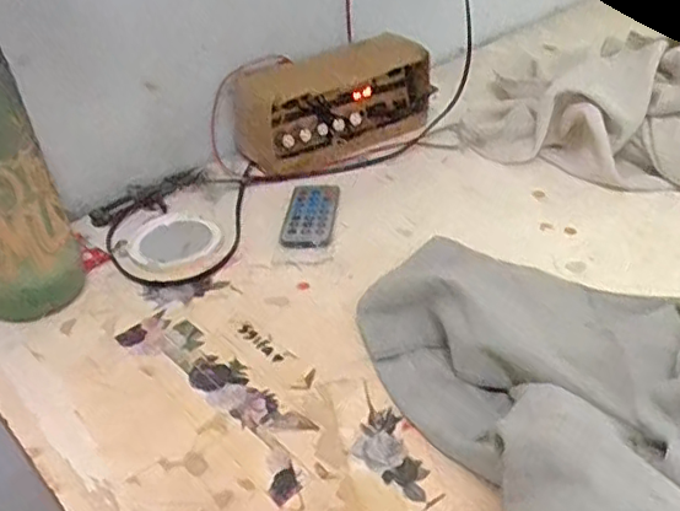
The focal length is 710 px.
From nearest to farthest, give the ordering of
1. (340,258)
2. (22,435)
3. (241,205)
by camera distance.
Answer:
(22,435)
(340,258)
(241,205)

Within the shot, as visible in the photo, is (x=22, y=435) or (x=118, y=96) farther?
(x=118, y=96)

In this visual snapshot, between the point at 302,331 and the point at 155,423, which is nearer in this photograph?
the point at 155,423

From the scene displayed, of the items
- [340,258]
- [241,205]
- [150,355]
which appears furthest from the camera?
[241,205]

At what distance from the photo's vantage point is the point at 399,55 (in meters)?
0.691

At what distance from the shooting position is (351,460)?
38.4 cm

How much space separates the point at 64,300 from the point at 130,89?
0.647ft

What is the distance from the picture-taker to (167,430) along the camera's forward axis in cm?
41.1

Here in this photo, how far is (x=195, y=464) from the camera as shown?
1.283ft

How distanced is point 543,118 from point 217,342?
353 mm

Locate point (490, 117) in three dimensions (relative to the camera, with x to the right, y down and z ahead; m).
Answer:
(0.142, -0.131, 0.673)

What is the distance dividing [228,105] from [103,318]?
0.249 meters

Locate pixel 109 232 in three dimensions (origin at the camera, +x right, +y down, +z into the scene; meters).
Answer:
(-0.188, -0.019, 0.580)

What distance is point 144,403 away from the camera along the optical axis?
16.98 inches

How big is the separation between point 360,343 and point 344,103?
288mm

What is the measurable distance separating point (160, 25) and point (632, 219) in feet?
1.384

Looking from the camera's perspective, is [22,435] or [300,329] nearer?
[22,435]

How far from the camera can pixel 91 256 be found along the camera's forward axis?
548mm

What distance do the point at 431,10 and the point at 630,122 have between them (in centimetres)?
28.1

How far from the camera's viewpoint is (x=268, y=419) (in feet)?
1.352

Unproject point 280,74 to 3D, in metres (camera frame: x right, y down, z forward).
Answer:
(-0.055, -0.167, 0.654)

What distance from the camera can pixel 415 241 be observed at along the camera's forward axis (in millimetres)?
549

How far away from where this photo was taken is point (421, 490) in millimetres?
365
